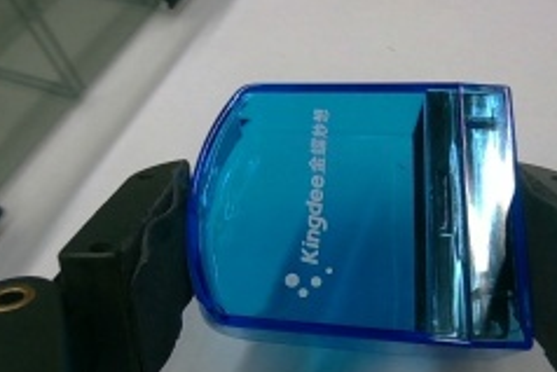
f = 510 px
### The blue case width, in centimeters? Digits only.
6.0

